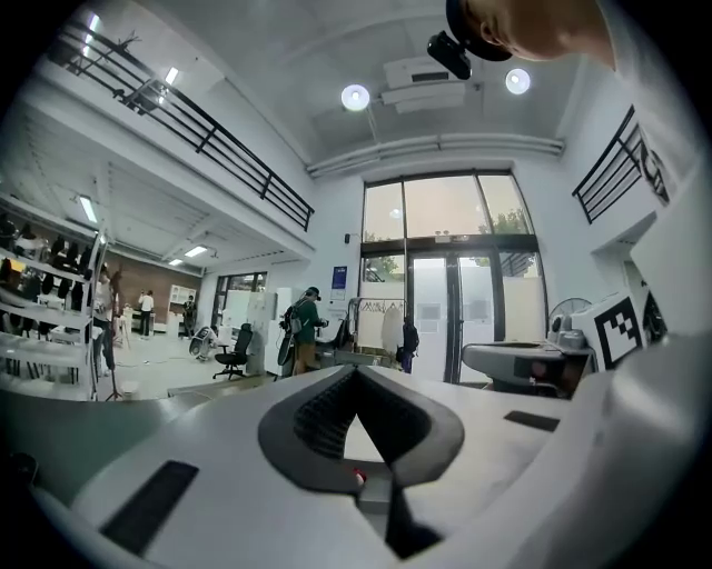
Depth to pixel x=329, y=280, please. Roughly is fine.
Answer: 3.3 m.
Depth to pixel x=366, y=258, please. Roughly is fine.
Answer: 3.5 m.
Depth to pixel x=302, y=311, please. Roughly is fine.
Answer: 2.5 m.
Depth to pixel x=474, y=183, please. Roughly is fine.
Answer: 2.9 m.
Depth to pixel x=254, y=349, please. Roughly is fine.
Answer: 3.1 m.
